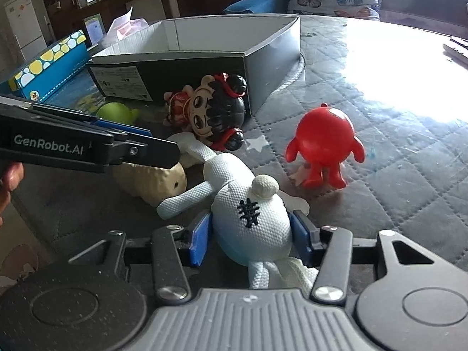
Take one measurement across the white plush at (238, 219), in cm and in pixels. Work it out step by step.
Physical span ~ 4.2 cm
Opposite edges: (219, 244), (272, 177)
Span in the image = sqrt((272 - 219)**2 + (244 - 177)**2) = 85 px
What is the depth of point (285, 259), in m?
0.120
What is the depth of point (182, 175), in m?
0.203
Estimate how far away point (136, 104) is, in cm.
34.9
